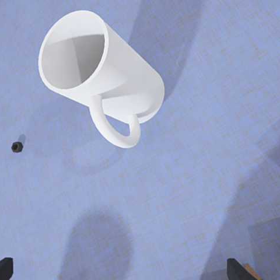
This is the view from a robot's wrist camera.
What's the range from the camera to the mug located at column 111, row 80? 217 millimeters.
Calculate the distance from the nut located at column 16, row 146 to the mug located at column 111, row 80. 221 millimeters.
what is distance of the nut located at column 16, row 146 to the camera 379 millimeters.
Say how much deeper point column 168, row 46 sits than point column 253, row 175. 59 millimeters.
Depth-wise, which is further back, point column 187, row 194 or point column 103, row 201? Point column 103, row 201.
